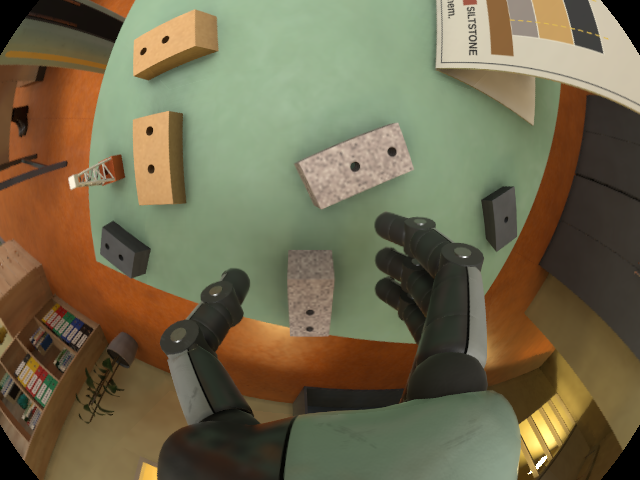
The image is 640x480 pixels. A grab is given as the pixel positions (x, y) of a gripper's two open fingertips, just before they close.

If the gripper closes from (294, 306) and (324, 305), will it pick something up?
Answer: No

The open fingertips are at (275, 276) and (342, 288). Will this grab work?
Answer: Yes

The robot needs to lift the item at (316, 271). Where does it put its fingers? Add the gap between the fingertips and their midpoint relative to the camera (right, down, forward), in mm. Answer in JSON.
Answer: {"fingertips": [[280, 291], [338, 291]], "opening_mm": 69, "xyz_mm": [-12, 61, 258]}

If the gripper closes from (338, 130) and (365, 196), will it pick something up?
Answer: Yes

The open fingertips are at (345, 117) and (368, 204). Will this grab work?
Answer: Yes

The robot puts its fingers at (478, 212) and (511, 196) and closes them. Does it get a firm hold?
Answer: Yes

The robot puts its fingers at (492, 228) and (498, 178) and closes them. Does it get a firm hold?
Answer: No

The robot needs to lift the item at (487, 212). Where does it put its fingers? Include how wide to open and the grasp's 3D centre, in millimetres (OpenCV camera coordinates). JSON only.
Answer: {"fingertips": [[480, 232], [509, 183]], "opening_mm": 83, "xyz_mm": [238, -44, 233]}

